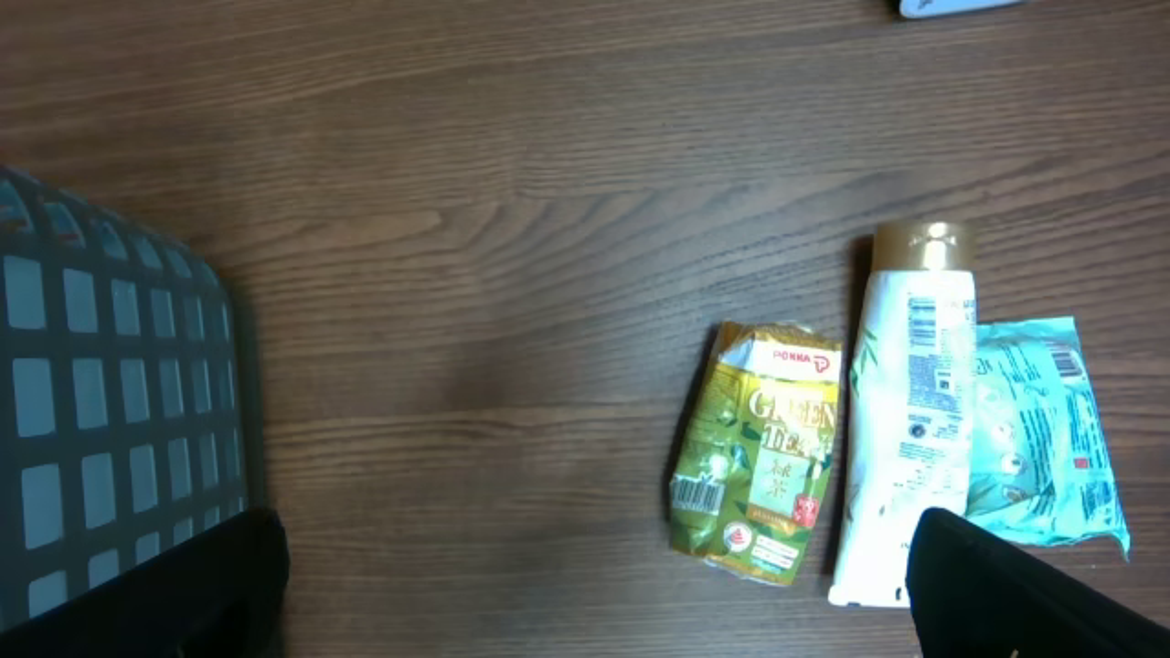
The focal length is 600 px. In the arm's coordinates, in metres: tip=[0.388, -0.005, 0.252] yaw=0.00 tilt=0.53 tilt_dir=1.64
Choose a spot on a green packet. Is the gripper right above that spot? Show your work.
Green packet: pixel (750, 481)
Where the gripper would land: (603, 420)
Offset right in the image: about 0.078 m
Offset up in the image: about -0.029 m
Image right, in the arm's axes = (cos(yaw), sin(yaw)) = (cos(0.00), sin(0.00)) = (1.000, 0.000)
Image up, in the arm's axes = (-sin(yaw), cos(yaw)) = (0.000, 1.000)
Move = offset right * image right + offset up * image up = 0.078 * (1.000, 0.000) + (-0.029) * (0.000, 1.000) = (0.078, -0.029) m
Goal = tip + move = (0.388, -0.005) + (0.078, -0.029) = (0.466, -0.034) m
Length of the move = sqrt(0.078^2 + (-0.029)^2) = 0.083 m
Lined up (within 0.02 m)? 0.083 >= 0.02, so no
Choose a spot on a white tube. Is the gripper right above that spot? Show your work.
White tube: pixel (911, 375)
Where the gripper would land: (603, 420)
Offset right in the image: about 0.162 m
Offset up in the image: about 0.027 m
Image right, in the arm's axes = (cos(yaw), sin(yaw)) = (cos(0.00), sin(0.00)) = (1.000, 0.000)
Image up, in the arm's axes = (-sin(yaw), cos(yaw)) = (0.000, 1.000)
Move = offset right * image right + offset up * image up = 0.162 * (1.000, 0.000) + 0.027 * (0.000, 1.000) = (0.162, 0.027) m
Goal = tip + move = (0.388, -0.005) + (0.162, 0.027) = (0.550, 0.022) m
Length of the move = sqrt(0.162^2 + 0.027^2) = 0.164 m
Lined up (within 0.02 m)? 0.164 >= 0.02, so no
